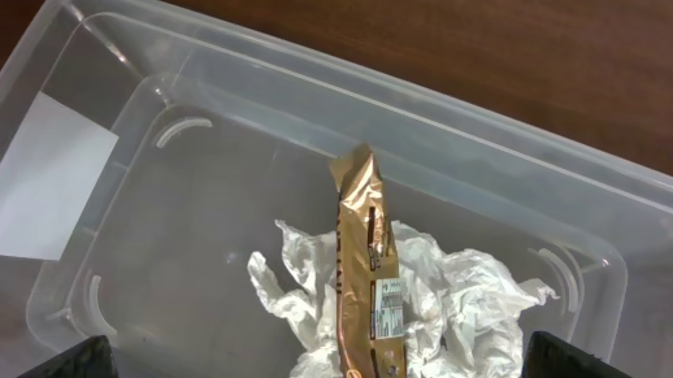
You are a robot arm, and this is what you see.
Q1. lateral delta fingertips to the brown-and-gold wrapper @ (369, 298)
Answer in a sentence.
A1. The arm's lateral step to align the jaws with the brown-and-gold wrapper @ (369, 298) is 2.4 cm right.

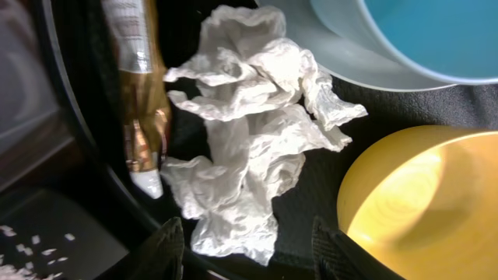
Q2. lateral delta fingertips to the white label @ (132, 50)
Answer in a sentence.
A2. The arm's lateral step to align the jaws with the white label @ (132, 50) is 5.0 cm left.

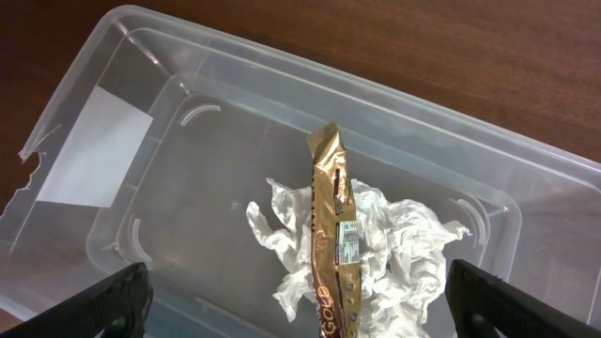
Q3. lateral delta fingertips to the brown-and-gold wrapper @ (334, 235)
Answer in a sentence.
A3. The arm's lateral step to align the jaws with the brown-and-gold wrapper @ (334, 235) is 2.4 cm right.

